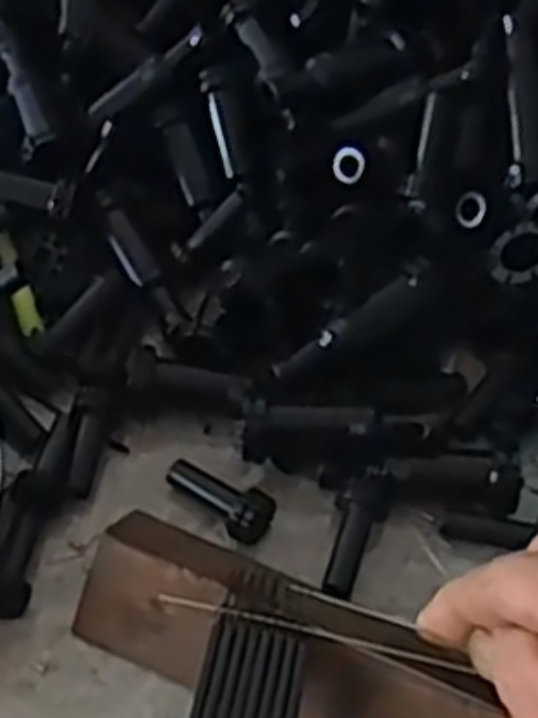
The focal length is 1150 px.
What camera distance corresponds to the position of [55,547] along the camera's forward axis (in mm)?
384

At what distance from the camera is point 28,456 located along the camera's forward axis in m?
0.399

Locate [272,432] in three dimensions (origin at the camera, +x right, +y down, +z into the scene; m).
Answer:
(0.001, 0.025, 0.388)

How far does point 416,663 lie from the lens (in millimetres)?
333

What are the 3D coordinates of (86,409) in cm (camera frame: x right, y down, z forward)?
(-6.4, 1.8, 40.1)

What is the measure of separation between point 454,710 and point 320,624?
4.5cm

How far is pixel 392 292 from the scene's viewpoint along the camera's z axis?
16.25 inches

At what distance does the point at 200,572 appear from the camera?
350mm

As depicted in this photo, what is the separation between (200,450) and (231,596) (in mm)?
79

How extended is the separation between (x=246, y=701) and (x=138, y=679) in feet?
0.151

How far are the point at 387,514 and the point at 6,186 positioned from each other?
0.192m

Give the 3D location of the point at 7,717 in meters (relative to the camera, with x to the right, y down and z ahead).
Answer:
(-0.081, 0.111, 0.346)

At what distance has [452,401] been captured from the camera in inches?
16.49

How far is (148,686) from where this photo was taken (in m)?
0.357

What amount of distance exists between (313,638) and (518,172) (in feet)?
0.650

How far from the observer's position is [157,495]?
0.398 meters

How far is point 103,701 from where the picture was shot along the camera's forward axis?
0.352m
